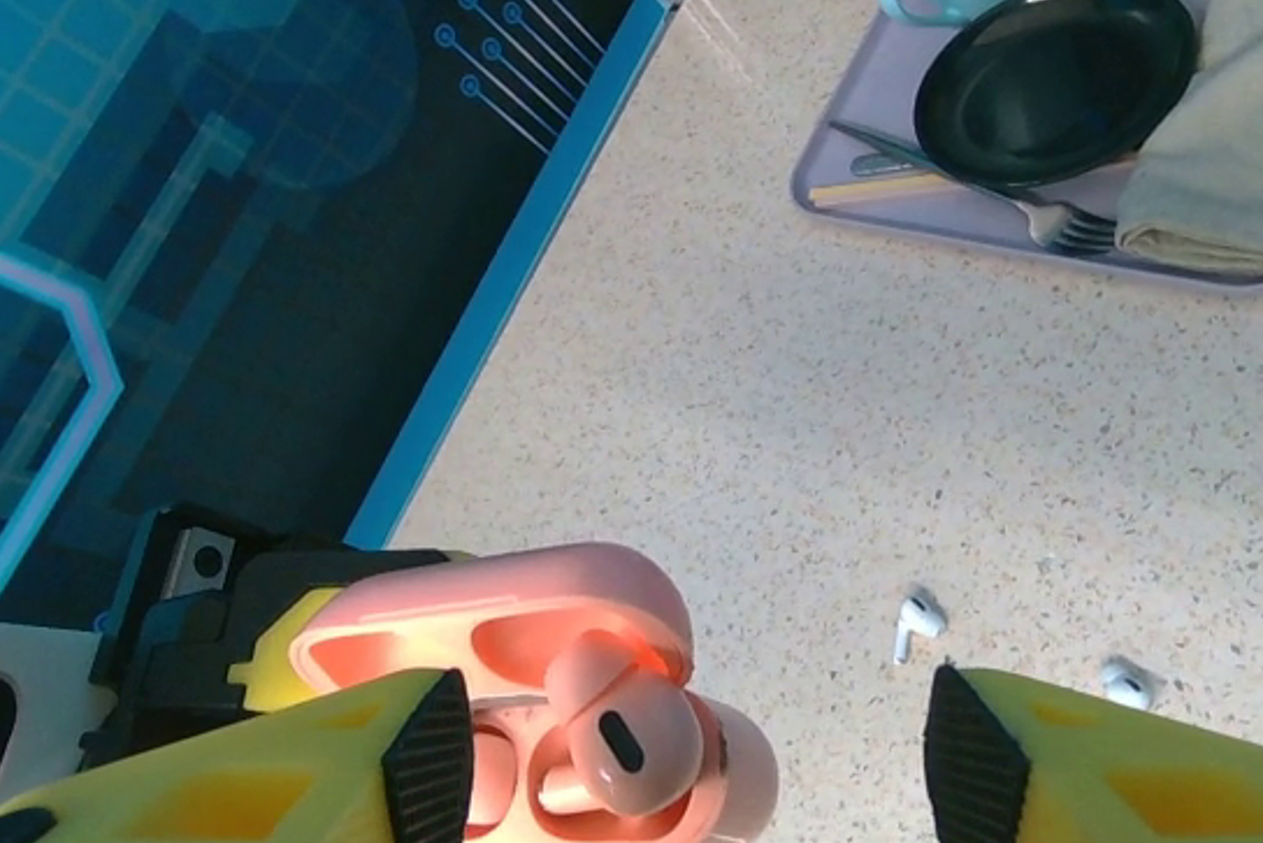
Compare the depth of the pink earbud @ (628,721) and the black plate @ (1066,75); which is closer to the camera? The pink earbud
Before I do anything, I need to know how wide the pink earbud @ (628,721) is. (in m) 0.016 m
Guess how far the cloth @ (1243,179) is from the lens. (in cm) 41.3 cm
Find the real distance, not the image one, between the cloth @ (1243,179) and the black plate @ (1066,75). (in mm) 130 mm
